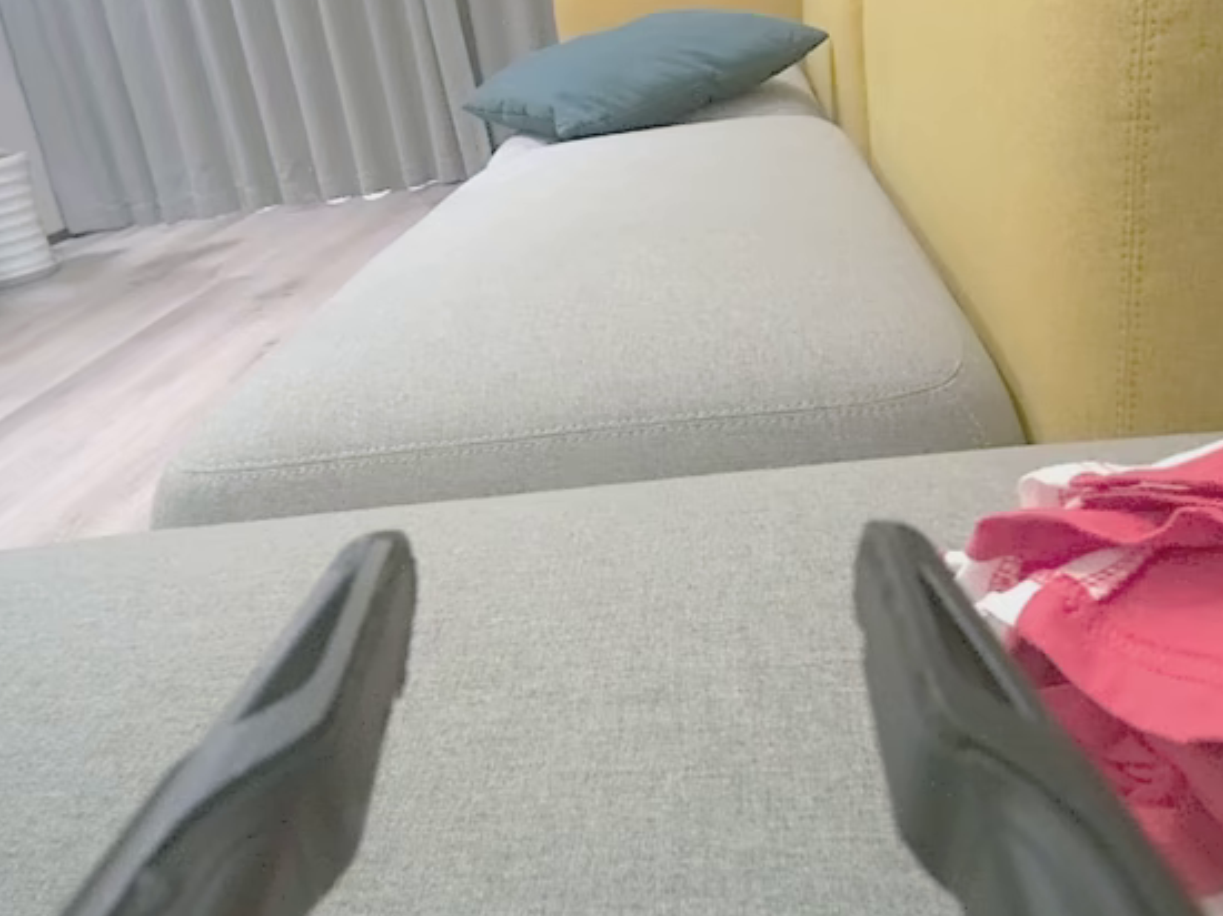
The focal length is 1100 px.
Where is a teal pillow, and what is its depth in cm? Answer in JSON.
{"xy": [643, 72], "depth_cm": 168.3}
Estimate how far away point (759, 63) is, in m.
1.718
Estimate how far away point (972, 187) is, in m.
0.777
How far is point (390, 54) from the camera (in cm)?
372.5
